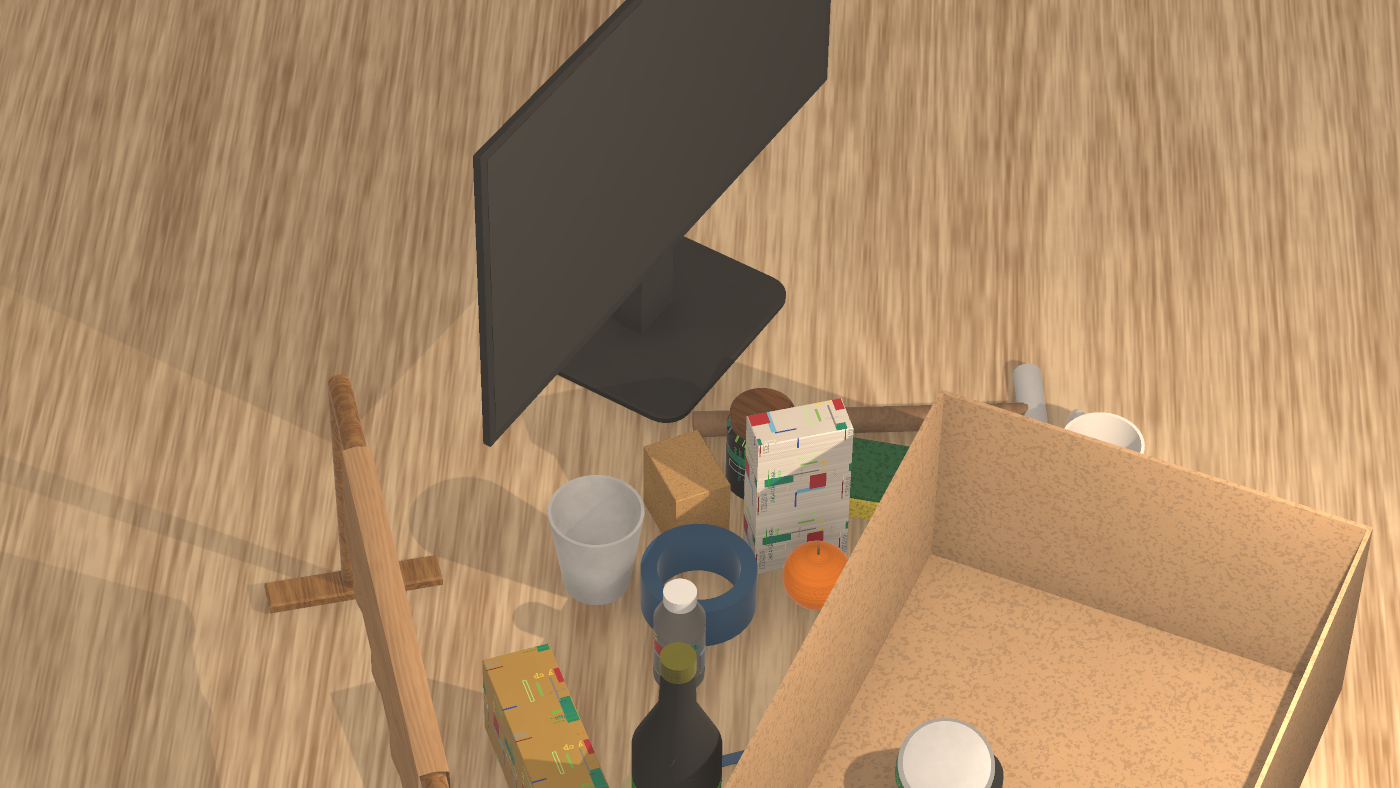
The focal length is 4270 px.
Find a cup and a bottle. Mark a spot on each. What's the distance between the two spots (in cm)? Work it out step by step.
Cup: at (596, 536), depth: about 392.3 cm
Bottle: at (679, 624), depth: about 377.0 cm
Offset across the image: about 10.6 cm
Depth offset = 392.3 - 377.0 = 15.3 cm
Straight-line distance = sqrt(offset across the image^2 + depth offset^2) = sqrt(10.6^2 + 15.3^2) = 18.6 cm
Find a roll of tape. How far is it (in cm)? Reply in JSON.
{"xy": [703, 556], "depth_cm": 391.6}
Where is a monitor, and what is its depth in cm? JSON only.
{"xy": [630, 203], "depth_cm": 394.2}
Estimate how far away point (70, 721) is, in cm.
380.0
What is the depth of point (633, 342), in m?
4.11
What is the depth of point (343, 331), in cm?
413.3
